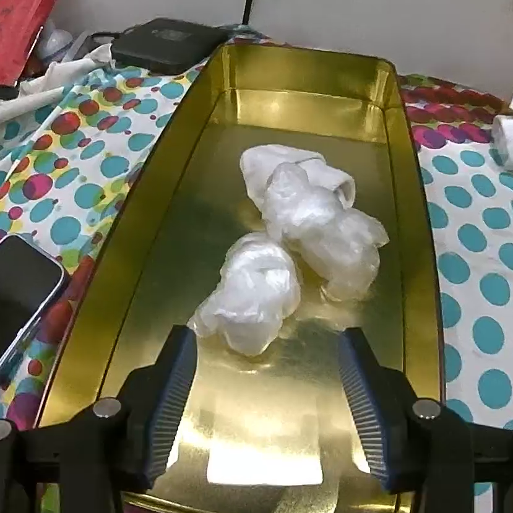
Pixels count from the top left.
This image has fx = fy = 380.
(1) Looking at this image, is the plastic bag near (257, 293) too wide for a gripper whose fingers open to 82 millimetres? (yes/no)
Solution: No
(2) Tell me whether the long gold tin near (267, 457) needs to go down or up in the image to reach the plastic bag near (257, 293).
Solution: Up
